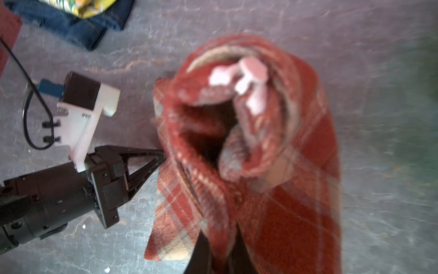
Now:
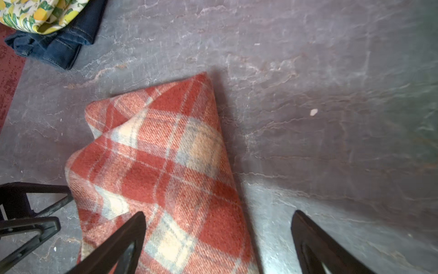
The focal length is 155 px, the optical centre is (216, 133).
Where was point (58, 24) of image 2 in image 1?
[94, 7]
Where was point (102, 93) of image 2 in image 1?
[135, 85]
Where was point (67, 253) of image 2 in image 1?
[100, 230]
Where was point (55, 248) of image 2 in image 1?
[83, 226]
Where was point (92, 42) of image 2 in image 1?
[122, 29]
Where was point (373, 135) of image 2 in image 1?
[360, 153]
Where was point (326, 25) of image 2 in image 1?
[340, 71]
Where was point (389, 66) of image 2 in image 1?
[375, 110]
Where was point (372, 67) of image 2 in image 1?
[365, 109]
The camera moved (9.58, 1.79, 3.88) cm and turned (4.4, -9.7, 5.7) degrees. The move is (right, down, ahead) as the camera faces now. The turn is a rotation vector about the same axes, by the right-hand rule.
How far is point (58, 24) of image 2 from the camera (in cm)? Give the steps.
Match in image 1: (94, 7)
Lens distortion: small, but non-square pixels can throw off triangulation
Depth by eye: about 25.5 cm
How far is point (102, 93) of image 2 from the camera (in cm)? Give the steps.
Match in image 1: (135, 85)
Lens distortion: small
Without the rotation = (135, 85) rotated by (-4.4, 9.7, -5.7) degrees = (164, 107)
Parallax in x = 164 - 102 = 62 px
Pixels from centre = 164 - 216 = -52 px
Depth = (focal length * move right - pixels from centre * move ahead) / parallax = (155 * 9.58 - (-52) * 3.88) / 62 = (1484.9 - (-201.76)) / 62 = 1686.66 / 62 = 27.2 cm
